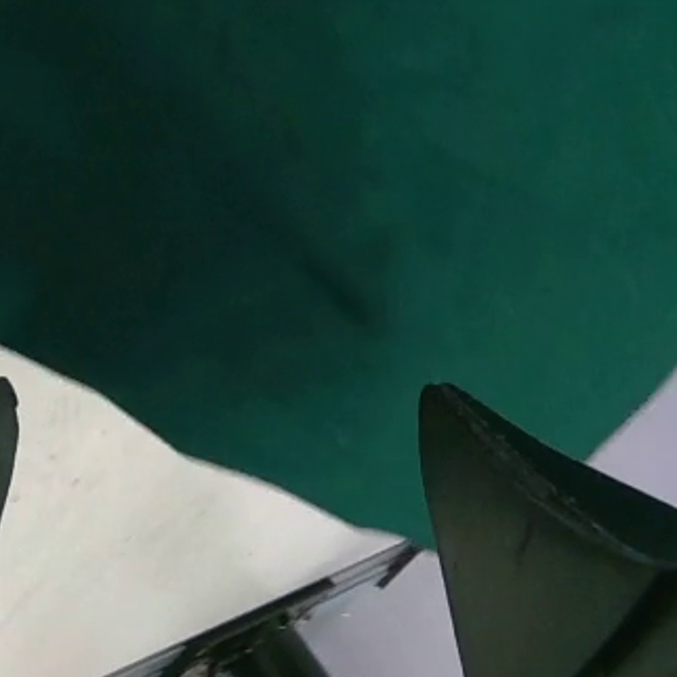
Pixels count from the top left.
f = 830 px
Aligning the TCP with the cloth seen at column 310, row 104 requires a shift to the right.
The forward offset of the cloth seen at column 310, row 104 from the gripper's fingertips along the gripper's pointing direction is 3.2 cm.
